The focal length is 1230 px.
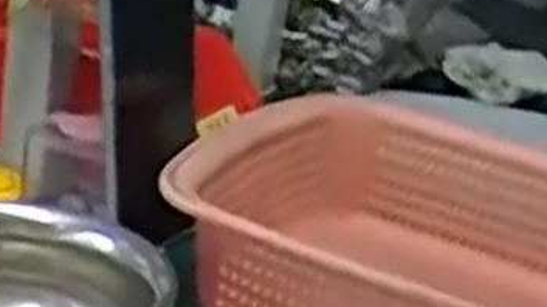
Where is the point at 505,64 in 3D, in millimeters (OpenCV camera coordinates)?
(195, -74, 1044)

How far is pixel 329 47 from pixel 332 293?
453 millimetres

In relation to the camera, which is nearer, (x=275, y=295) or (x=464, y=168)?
(x=275, y=295)

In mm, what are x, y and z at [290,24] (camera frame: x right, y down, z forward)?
(13, -99, 955)

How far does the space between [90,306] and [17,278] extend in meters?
0.03

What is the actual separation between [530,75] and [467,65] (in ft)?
0.17

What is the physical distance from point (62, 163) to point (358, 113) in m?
0.17

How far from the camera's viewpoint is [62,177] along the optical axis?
0.70m

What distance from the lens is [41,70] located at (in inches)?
26.73

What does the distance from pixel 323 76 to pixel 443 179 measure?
0.28 metres

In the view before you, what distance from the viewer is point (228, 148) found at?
615 millimetres

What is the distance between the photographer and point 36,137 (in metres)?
0.66

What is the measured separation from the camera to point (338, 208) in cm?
70.8

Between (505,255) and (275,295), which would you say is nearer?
(275,295)

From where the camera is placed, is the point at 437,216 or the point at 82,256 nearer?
the point at 82,256

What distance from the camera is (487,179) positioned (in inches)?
26.80

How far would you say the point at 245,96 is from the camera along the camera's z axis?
2.585ft

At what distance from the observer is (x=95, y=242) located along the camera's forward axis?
0.52 metres

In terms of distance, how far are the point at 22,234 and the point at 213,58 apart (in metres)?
0.30

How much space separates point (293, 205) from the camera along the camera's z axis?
27.02 inches

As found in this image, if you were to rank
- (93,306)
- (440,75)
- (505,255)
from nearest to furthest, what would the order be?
1. (93,306)
2. (505,255)
3. (440,75)

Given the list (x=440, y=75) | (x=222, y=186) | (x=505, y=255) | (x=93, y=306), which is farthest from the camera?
(x=440, y=75)

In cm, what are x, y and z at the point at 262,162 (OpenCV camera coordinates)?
(-0.6, 0.5, 65.5)
